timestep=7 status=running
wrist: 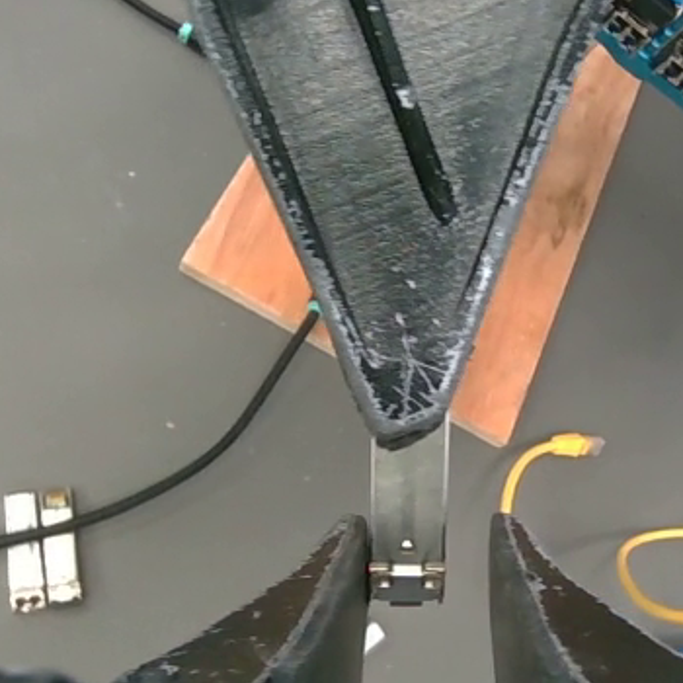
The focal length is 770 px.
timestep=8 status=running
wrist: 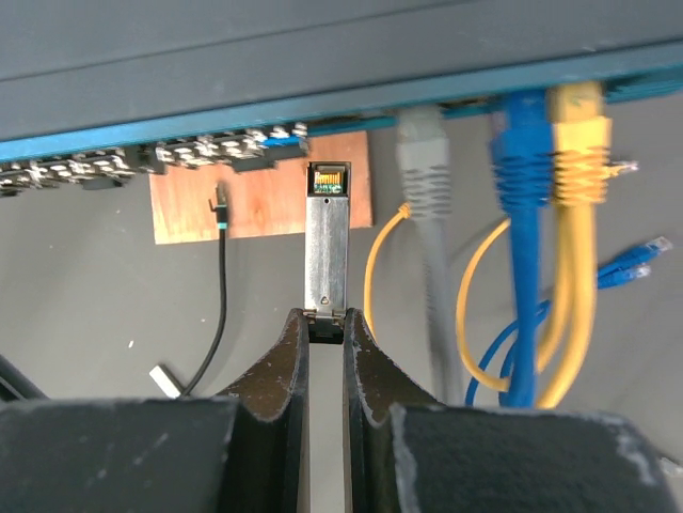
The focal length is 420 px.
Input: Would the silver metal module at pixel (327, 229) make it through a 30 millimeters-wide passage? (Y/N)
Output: Y
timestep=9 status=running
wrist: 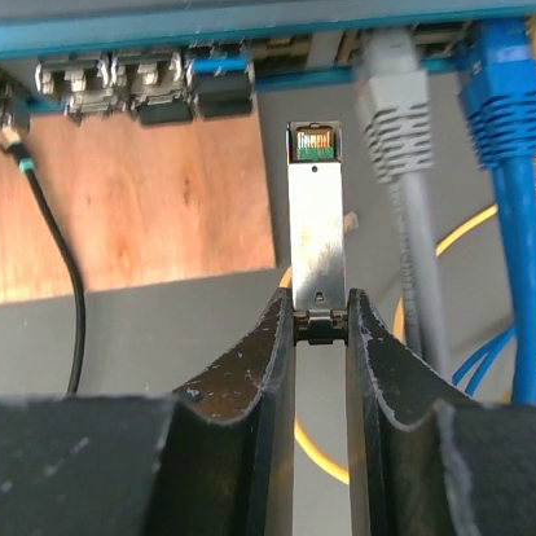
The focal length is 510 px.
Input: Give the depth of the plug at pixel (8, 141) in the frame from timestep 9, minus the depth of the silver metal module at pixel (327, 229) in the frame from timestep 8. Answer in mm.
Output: 242 millimeters
